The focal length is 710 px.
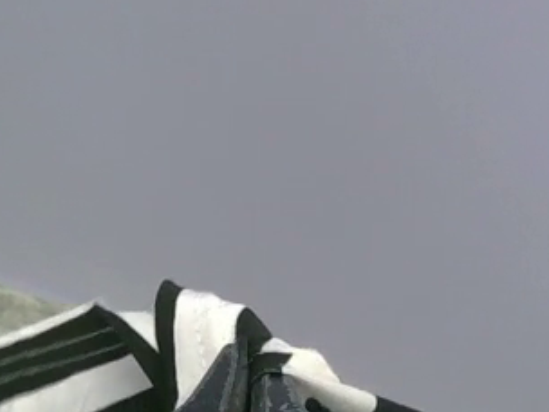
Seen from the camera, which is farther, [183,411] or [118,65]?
[118,65]

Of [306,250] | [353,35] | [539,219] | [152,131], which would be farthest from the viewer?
[306,250]

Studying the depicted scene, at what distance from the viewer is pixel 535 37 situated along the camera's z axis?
0.42m

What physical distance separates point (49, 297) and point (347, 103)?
32.9 cm

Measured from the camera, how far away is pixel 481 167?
1.623 ft

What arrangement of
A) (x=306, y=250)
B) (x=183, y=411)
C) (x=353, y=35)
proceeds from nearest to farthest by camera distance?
(x=183, y=411) → (x=353, y=35) → (x=306, y=250)

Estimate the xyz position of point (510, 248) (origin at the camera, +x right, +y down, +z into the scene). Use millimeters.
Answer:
(185, 34, 551)

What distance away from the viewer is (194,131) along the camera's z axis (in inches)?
19.30

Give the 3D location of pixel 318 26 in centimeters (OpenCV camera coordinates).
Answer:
(2.6, -10.5, 42.8)

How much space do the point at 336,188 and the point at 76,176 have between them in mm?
191

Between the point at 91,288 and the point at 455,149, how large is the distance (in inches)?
13.13

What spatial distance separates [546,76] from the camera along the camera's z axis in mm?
440

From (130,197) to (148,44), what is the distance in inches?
5.37

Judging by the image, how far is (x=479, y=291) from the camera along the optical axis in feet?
1.94

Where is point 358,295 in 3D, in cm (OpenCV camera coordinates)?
(7.2, 7.7, 60.4)

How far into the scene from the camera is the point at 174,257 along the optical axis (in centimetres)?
58.4

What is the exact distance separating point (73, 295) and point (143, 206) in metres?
0.14

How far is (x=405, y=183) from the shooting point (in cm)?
51.1

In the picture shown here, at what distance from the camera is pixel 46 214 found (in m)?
0.56

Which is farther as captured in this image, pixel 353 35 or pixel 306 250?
pixel 306 250

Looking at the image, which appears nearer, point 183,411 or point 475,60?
point 183,411

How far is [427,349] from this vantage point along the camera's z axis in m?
0.66

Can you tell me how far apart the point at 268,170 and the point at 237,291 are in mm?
143
